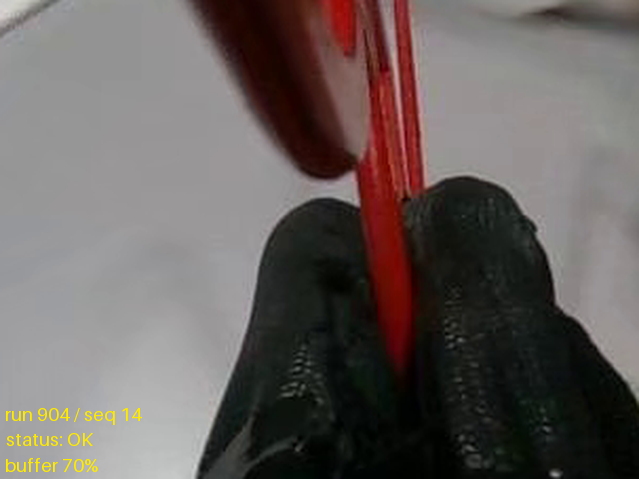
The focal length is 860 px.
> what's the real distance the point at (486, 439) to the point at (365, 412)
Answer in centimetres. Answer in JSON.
{"estimate_cm": 0.9}
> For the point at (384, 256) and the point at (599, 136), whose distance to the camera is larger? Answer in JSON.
{"estimate": "point at (599, 136)"}
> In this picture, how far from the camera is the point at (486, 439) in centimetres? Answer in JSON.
{"estimate_cm": 6.0}
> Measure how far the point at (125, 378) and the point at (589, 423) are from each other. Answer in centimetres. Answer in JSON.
{"estimate_cm": 14.6}
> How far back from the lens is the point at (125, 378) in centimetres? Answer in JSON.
{"estimate_cm": 19.2}
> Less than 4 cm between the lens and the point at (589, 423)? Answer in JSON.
{"estimate": false}
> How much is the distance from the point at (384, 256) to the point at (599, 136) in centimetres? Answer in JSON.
{"estimate_cm": 16.7}
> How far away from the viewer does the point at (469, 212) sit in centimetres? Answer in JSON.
{"estimate_cm": 7.9}
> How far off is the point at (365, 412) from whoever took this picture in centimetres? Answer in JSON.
{"estimate_cm": 6.2}
